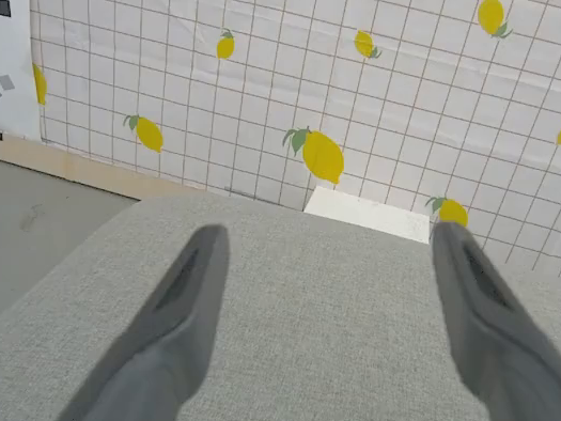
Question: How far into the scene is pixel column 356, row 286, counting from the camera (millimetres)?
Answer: 353

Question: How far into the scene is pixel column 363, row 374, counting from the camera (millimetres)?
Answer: 283

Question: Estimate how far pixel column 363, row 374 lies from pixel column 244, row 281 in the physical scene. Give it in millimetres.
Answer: 103

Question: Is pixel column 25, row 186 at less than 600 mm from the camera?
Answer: No

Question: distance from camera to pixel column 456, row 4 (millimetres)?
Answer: 745

